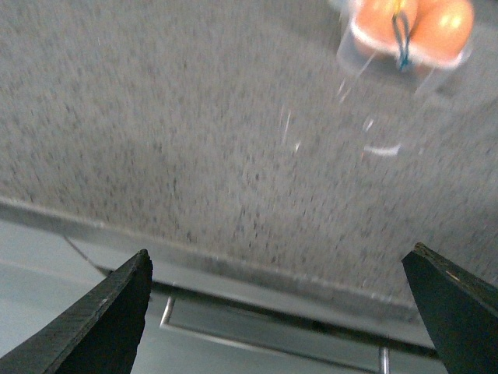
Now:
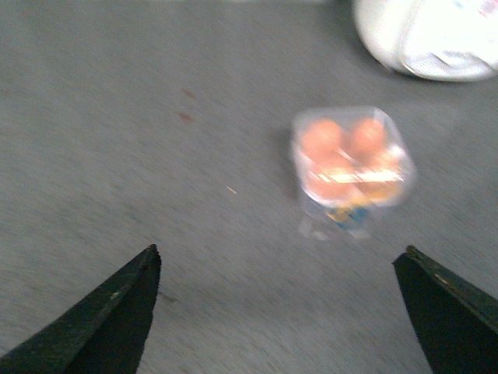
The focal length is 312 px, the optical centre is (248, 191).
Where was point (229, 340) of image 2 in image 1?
[221, 132]
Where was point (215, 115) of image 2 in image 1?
out of view
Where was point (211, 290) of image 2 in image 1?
[217, 85]
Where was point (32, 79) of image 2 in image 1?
out of view
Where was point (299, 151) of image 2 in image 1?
out of view
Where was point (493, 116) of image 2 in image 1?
out of view
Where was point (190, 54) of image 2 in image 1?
out of view
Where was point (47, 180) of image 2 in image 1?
out of view
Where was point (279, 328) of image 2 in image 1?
[280, 143]
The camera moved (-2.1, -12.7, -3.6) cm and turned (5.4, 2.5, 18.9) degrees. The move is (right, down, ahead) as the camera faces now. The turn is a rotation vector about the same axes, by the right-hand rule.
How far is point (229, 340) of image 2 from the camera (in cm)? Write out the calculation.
Same point in image 1: (221, 132)
Lens distortion: small
Corrected for the turn = (221, 132) rotated by (-5.4, -2.5, -18.9) degrees = (195, 175)
Shift in y = 175 - 340 = -165 px
Pixels from centre = 175 - 191 = -16 px
Depth = (focal length × move down - pixels from centre × move ahead) / shift = (312 × (-12.7) - (-16) × (-3.6)) / (-165) = (-3962.4 - 57.6) / (-165) = -4020 / (-165) = 24.4 cm
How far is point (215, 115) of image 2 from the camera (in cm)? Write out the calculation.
Same point in image 1: out of view, so can't triangulate
Estimated depth ≈ 40.0 cm
